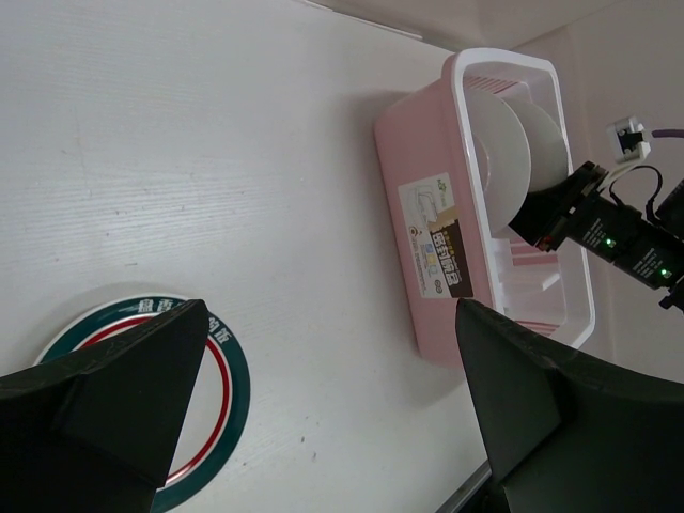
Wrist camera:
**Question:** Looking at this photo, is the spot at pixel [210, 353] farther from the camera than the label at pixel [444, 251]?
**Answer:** no

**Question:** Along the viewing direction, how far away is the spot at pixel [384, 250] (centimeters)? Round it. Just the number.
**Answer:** 56

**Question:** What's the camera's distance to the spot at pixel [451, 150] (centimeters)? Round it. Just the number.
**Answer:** 46

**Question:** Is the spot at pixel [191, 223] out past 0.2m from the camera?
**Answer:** yes

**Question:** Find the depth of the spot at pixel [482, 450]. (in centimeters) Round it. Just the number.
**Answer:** 70

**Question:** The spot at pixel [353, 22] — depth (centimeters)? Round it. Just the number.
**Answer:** 55

